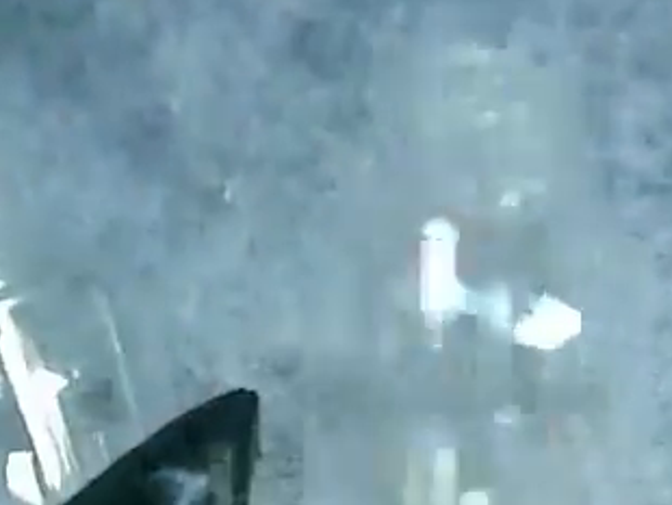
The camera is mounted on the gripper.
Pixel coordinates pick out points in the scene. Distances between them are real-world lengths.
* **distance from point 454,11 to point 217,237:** 2 inches
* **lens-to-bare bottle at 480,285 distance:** 6 inches
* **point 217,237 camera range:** 6 inches
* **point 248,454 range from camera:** 5 inches
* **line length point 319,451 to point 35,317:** 2 inches
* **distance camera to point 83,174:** 5 inches
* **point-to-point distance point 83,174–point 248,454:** 2 inches
